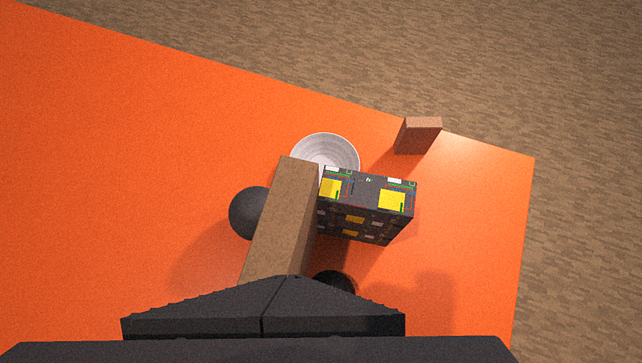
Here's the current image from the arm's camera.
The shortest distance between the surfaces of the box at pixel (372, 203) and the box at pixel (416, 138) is 9.7 centimetres.
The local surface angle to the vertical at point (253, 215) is 69°.
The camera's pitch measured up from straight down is 22°.
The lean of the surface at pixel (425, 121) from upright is 89°.
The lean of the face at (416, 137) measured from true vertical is 0°.
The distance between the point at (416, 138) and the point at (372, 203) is 16.6 centimetres.
